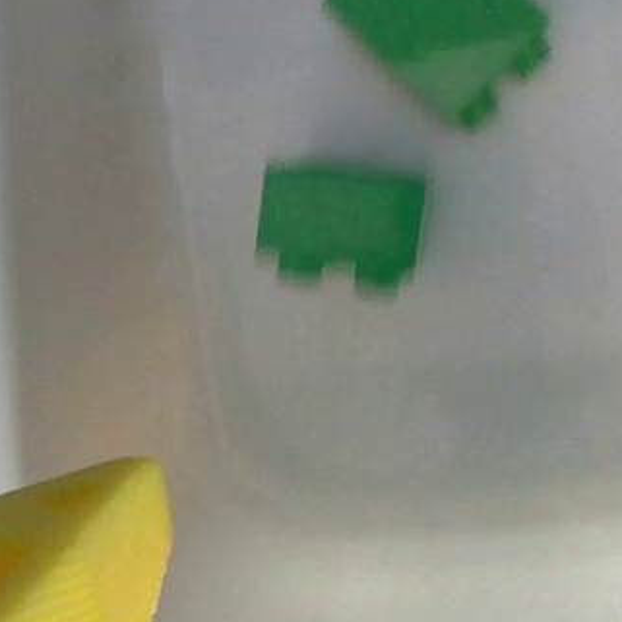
What is the distance that the fingertips are from the white container at <588, 324>?
3.6 inches
